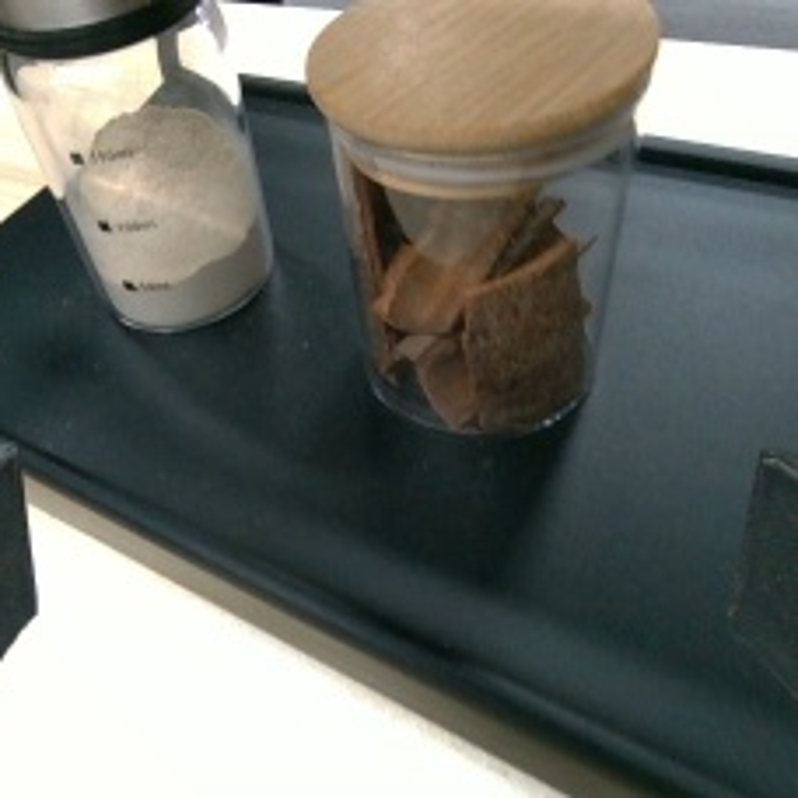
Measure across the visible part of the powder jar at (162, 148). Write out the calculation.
Actual span ≈ 5.6 cm
Edge pixels: (43, 174), (245, 131)
Span in the image = √((245 − 43)² + (174 − 131)²) = 207 px
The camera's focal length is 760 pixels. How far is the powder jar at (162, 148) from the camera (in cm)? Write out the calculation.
Distance = focal length × actual span / span in the image = 760 × 5.6 / 207 = 20.6 cm
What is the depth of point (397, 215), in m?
0.154
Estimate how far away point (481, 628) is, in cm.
16.4
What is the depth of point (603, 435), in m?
0.191
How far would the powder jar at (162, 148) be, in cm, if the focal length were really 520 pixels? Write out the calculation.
Distance = focal length × actual span / span in the image = 520 × 5.6 / 207 = 14.1 cm
